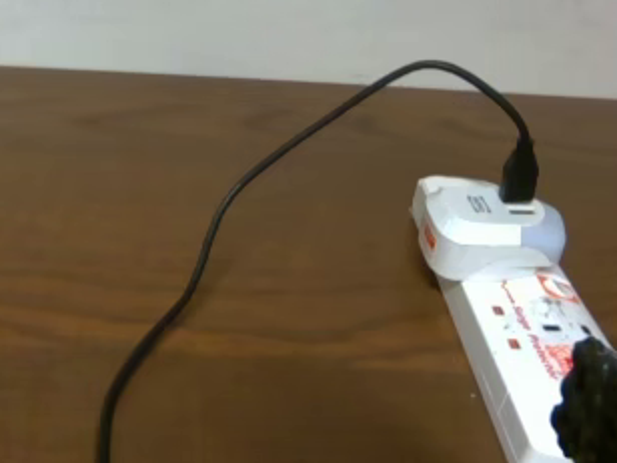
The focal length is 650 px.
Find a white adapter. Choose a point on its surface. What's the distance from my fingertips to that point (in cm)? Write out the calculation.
Where the fingertips would meet: at (221, 414), depth ≈ 9.5 cm
White adapter: at (493, 241), depth ≈ 33.2 cm
Ahead = object depth - fingertip depth = 33.2 - 9.5 = 23.7 cm
Right of the fingertips ≈ 13.9 cm
Down from the fingertips ≈ -0.1 cm
Total distance = √(ahead² + right² + down²) = √(23.7² + 13.9² + (-0.1)²) = 27.5 cm
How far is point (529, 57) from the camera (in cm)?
60.9
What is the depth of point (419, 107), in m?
0.579
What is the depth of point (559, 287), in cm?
33.0
